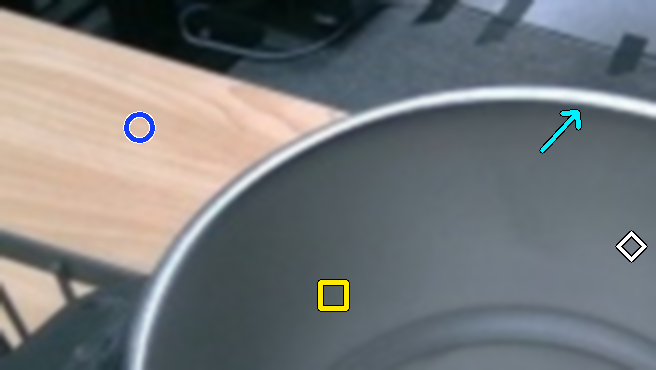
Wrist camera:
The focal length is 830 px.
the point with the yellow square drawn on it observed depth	99 mm
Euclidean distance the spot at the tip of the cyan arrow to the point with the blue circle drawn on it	355 mm
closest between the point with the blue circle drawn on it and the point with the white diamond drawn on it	the point with the white diamond drawn on it
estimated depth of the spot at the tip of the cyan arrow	94 mm
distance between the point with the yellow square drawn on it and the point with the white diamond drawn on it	37 mm
